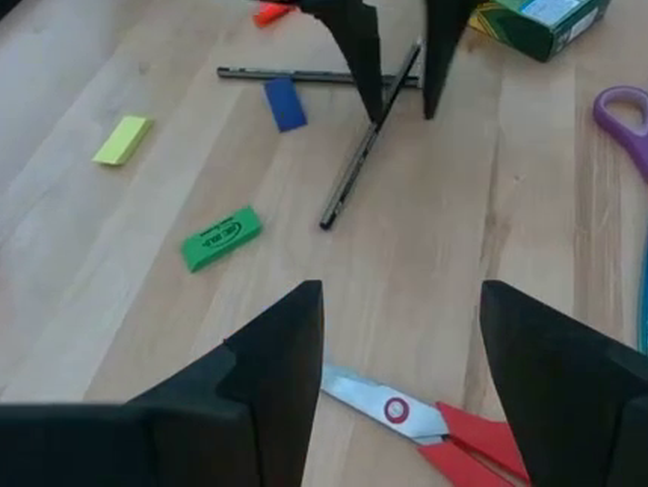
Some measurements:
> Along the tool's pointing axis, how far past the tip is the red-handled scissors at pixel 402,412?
Approximately 0.077 m.
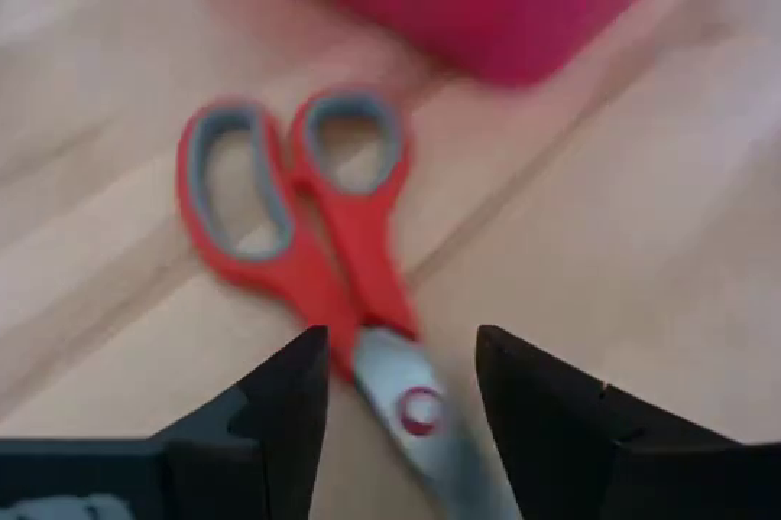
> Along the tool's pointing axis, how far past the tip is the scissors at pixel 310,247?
Approximately 0.030 m.
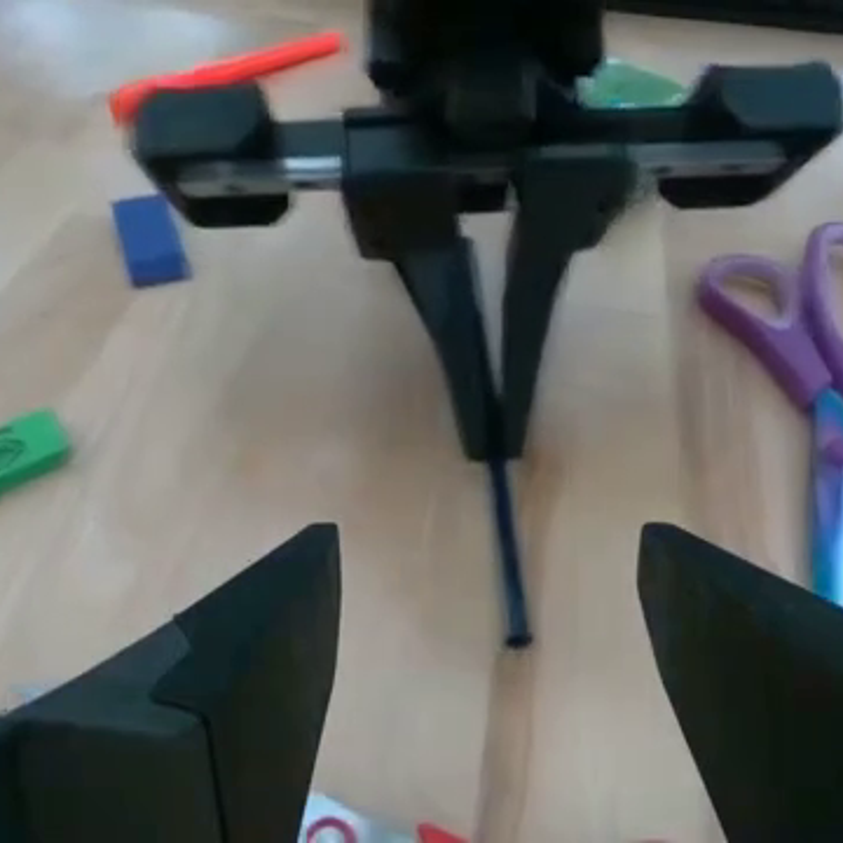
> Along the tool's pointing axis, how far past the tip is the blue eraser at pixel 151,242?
Approximately 0.188 m.
